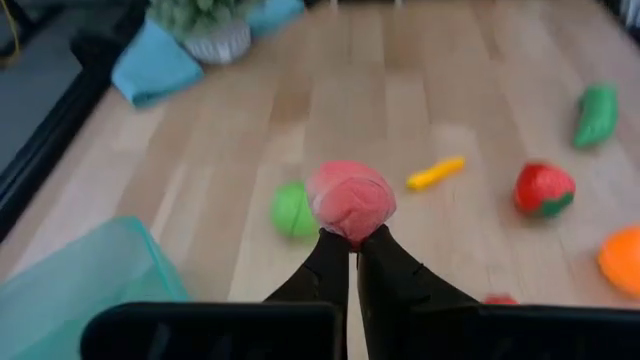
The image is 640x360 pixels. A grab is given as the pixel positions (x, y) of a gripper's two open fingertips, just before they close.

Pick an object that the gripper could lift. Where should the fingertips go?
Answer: [[509, 170], [562, 228]]

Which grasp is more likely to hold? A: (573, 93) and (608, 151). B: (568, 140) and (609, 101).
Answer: A

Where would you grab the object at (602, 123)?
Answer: [[565, 116], [620, 129]]

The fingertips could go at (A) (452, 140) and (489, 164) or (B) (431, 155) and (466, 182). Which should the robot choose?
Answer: B

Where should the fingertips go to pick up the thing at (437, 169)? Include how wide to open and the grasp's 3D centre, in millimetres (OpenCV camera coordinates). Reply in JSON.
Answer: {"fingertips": [[425, 163], [447, 187]], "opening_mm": 34, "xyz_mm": [112, -8, 320]}

